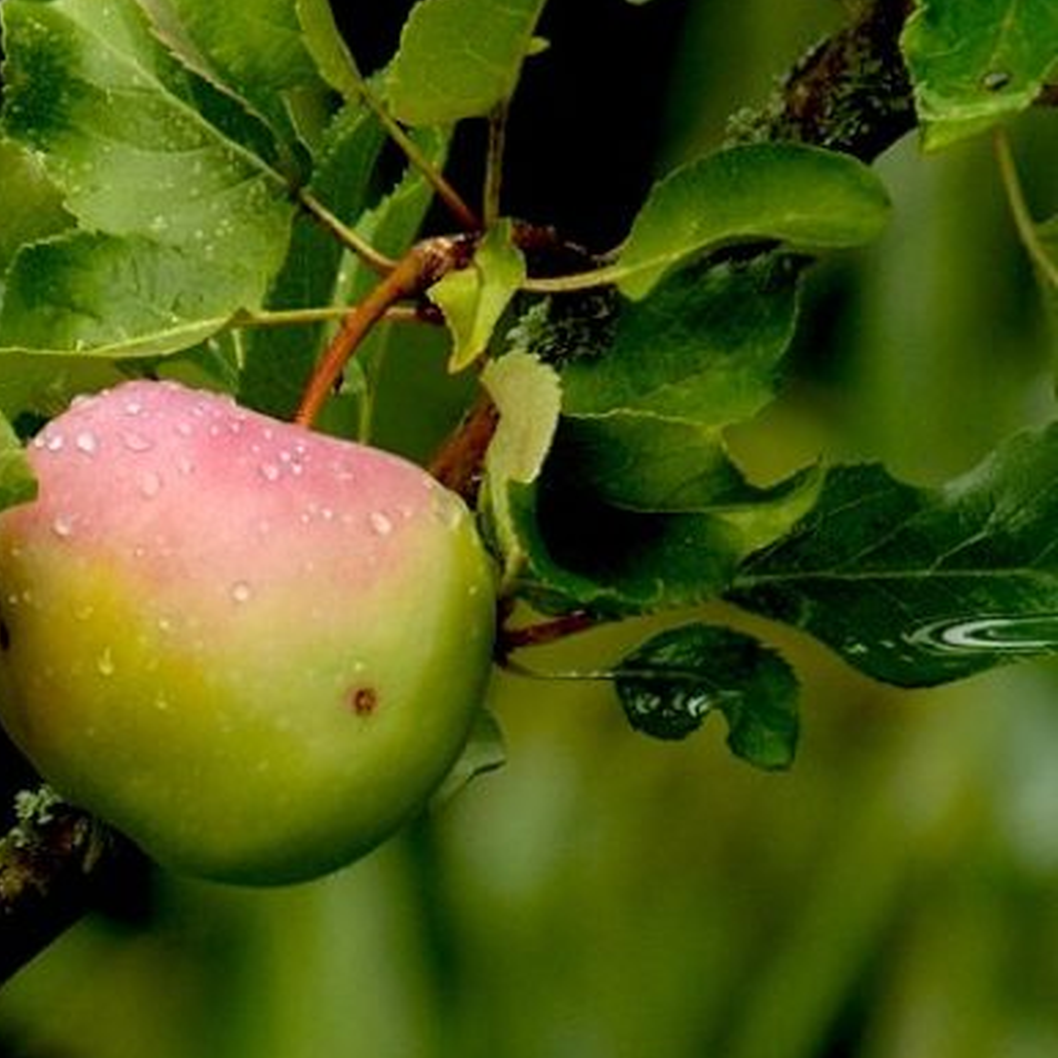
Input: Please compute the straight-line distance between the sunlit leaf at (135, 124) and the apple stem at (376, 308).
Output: 4.3 cm
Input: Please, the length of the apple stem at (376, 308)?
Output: 3.1 cm
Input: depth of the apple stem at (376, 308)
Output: 54.6 cm
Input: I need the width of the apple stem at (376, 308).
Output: 0.3 cm
